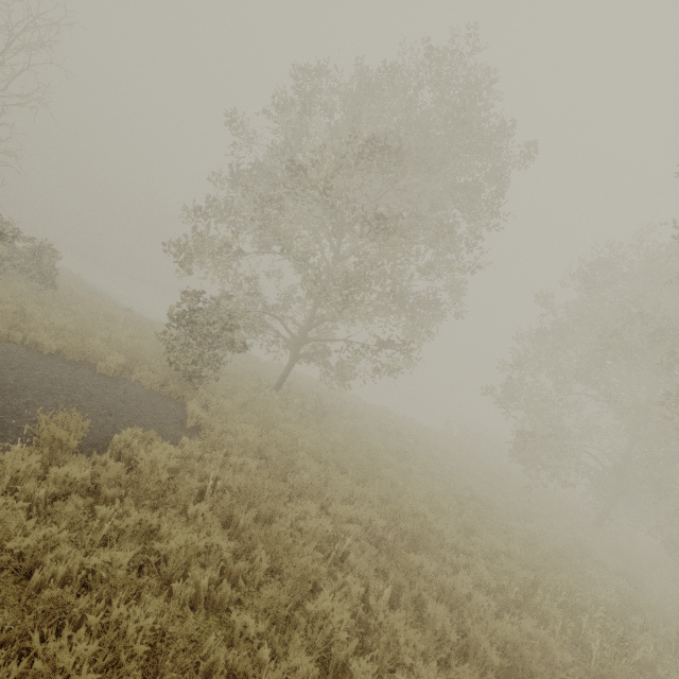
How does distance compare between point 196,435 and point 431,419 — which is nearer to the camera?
point 196,435

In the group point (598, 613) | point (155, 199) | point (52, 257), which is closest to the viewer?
point (598, 613)

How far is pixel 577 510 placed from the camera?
1834 centimetres

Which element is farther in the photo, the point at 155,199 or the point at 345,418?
the point at 155,199

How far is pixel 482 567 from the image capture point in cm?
714

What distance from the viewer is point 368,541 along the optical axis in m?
6.73

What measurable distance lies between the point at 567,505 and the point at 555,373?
735 centimetres

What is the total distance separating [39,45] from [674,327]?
2615cm

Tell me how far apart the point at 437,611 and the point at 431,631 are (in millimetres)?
322

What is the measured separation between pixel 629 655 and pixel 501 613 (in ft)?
8.22

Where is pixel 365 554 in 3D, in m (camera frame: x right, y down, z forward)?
(0.44, 3.62, 5.73)

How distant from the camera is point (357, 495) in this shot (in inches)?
309

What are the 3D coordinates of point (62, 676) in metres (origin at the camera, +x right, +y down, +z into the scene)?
(-1.94, 2.35, 2.37)

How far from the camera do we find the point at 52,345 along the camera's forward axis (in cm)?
919

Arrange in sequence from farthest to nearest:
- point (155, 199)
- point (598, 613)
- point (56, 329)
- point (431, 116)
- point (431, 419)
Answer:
point (155, 199) > point (431, 419) > point (431, 116) > point (56, 329) > point (598, 613)

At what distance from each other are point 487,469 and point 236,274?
17251 mm

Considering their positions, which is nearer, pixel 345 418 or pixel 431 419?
pixel 345 418

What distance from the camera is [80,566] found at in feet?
11.3

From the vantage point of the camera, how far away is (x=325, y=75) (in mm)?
13383

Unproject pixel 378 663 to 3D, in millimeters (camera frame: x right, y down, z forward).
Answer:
(467, 3912, 4098)

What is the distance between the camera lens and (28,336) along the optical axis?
922 cm

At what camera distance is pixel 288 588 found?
4.40 metres

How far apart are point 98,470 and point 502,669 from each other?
651cm
